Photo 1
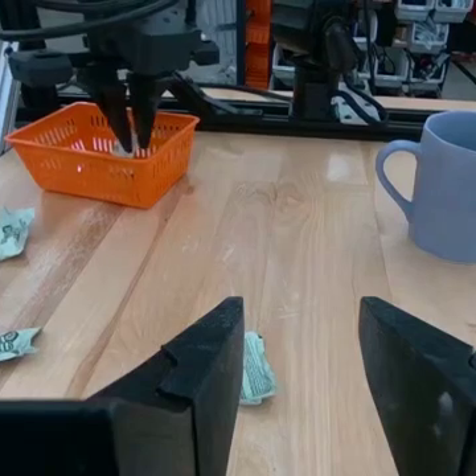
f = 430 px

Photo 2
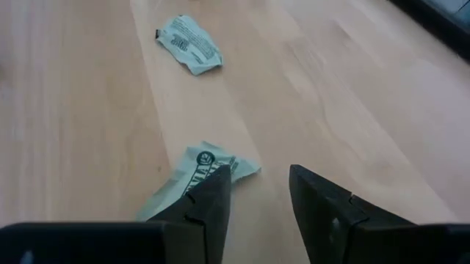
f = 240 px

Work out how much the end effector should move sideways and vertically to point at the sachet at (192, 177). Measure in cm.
3.2 left, 0.4 down
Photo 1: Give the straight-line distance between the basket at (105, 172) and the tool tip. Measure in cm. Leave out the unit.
31.5
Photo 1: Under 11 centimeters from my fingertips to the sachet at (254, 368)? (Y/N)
N
